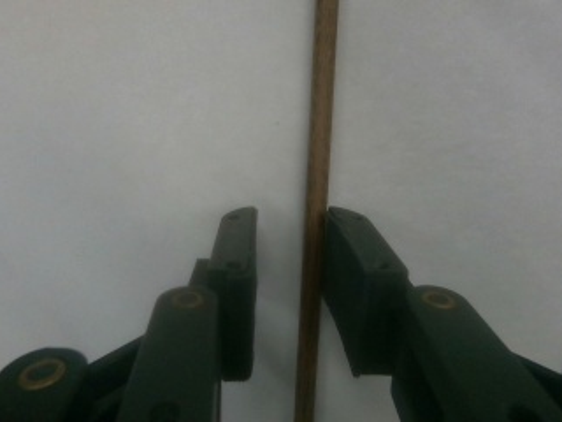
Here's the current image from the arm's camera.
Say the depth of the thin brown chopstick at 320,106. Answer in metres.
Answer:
About 0.111 m from the camera.
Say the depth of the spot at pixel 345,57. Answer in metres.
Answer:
About 0.115 m from the camera.
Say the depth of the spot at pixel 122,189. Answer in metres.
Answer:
About 0.111 m from the camera.
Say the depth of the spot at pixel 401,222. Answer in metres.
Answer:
About 0.114 m from the camera.
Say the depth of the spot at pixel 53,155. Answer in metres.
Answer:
About 0.111 m from the camera.
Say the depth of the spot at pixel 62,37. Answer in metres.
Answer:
About 0.112 m from the camera.
